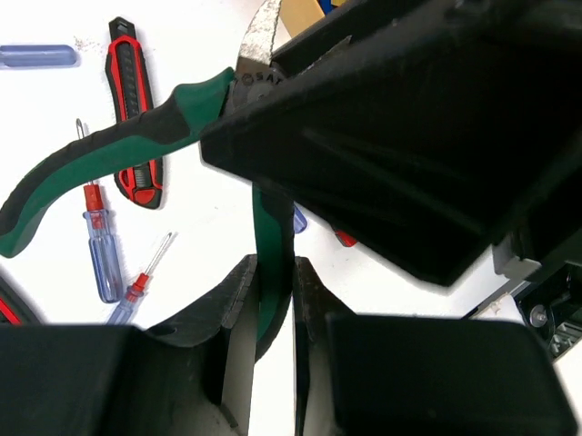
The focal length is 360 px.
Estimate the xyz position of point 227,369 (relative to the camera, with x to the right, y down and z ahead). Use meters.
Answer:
(-0.013, 0.031, 0.075)

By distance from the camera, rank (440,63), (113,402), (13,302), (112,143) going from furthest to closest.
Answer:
(13,302)
(112,143)
(440,63)
(113,402)

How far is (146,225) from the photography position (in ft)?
1.053

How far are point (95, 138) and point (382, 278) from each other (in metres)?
0.334

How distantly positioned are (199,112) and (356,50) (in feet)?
0.170

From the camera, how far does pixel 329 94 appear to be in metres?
0.076

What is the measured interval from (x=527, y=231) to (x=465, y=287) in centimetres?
37.2

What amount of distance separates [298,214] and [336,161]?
0.261 m

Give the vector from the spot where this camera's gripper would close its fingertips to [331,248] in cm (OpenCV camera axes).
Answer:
(5.1, 0.9, 22.2)

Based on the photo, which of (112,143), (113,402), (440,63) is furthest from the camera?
(112,143)

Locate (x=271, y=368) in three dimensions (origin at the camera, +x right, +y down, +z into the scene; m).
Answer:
(-0.016, 0.148, 0.363)

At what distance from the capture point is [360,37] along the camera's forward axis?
0.105 metres

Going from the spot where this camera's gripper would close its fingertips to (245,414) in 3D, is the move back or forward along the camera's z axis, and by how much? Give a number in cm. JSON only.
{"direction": "back", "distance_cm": 4.3}

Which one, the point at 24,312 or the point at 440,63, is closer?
the point at 440,63

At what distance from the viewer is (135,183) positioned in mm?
302

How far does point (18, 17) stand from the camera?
0.931 feet

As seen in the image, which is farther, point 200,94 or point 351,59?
point 200,94

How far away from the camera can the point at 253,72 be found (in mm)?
101

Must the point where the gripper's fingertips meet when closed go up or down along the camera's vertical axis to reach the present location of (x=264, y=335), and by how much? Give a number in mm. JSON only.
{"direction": "down", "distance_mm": 31}

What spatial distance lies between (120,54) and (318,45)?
0.253 meters

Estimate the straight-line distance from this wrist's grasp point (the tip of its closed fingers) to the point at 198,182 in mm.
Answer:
205

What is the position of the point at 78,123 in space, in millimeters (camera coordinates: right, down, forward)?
(-177, -86, 299)

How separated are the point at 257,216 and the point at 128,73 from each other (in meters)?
0.248

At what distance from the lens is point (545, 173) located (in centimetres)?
6.5

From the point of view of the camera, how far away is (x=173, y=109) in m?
0.106

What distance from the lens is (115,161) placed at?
11.5cm
